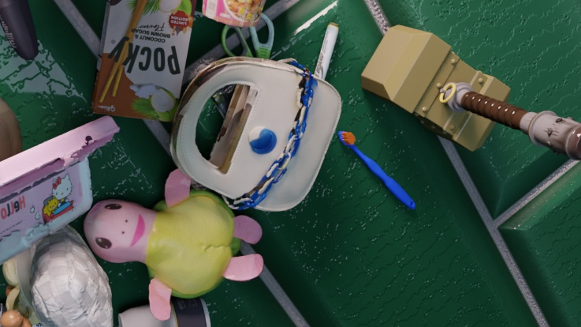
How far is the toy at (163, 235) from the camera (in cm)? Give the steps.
Edge pixels: (84, 220), (263, 265)
Actual size ≈ 23.7 cm
Size in the image = √((263 − 84)² + (265 − 220)²) = 185 px
Focal length ≈ 720 px
Distance = focal length × actual size ÷ size in the image = 720 × 23.7 ÷ 185 = 92.2 cm
